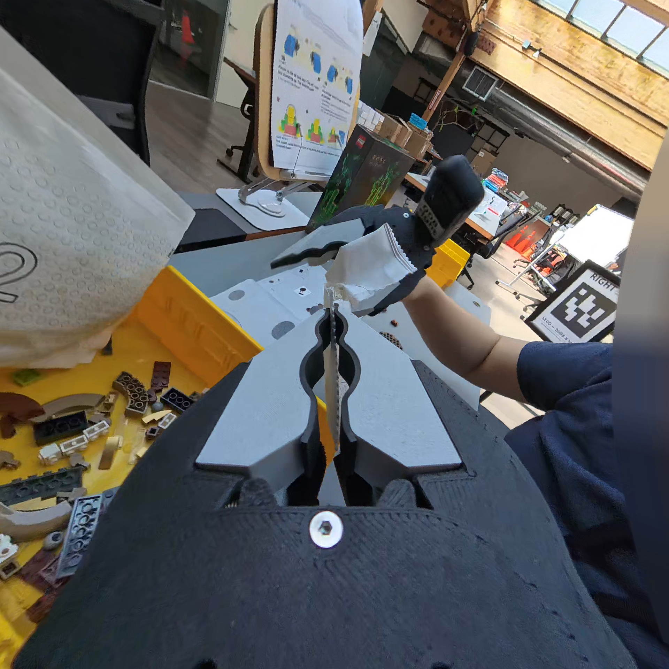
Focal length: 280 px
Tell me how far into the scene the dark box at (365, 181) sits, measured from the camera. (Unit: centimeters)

About 64.7 cm.

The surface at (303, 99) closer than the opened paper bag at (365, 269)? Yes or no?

No

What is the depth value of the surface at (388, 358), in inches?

It's about 3.8 in away.

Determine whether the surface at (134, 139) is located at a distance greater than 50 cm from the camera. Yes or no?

Yes

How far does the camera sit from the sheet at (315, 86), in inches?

Its depth is about 21.2 in.

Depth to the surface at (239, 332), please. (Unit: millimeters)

I'd estimate 277 mm.

